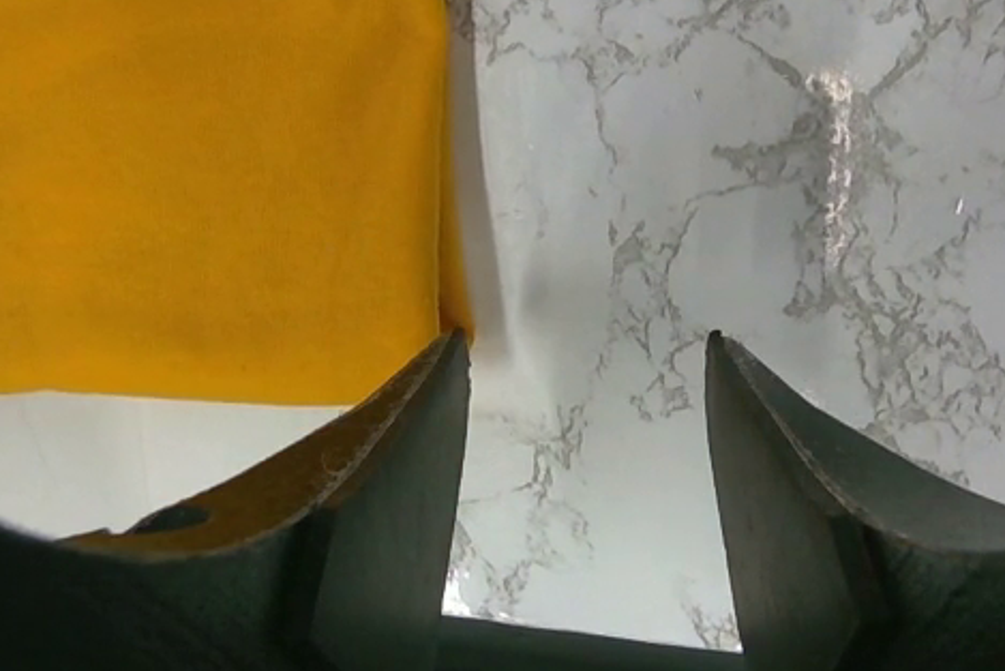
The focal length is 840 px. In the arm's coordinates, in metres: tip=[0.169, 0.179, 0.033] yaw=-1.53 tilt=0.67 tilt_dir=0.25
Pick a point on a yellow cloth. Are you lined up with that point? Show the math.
Yellow cloth: at (183, 194)
Going straight down, the gripper lands at: (604, 316)
Error right in the picture ≈ -0.085 m
Error up in the picture ≈ 0.026 m
Picture right, in the arm's axes = (cos(yaw), sin(yaw)) = (cos(-1.53), sin(-1.53)) = (0.041, -0.999)
Picture up, in the arm's axes = (-sin(yaw), cos(yaw)) = (0.999, 0.041)
Move = error right * picture right + error up * picture up = -0.085 * (0.041, -0.999) + 0.026 * (0.999, 0.041) = (0.022, 0.086) m
New position = tip + move = (0.169, 0.179) + (0.022, 0.086) = (0.191, 0.265) m
Length of the move = sqrt(0.022^2 + 0.086^2) = 0.089 m
Lined up (within 0.02 m)? 0.089 >= 0.02, so no
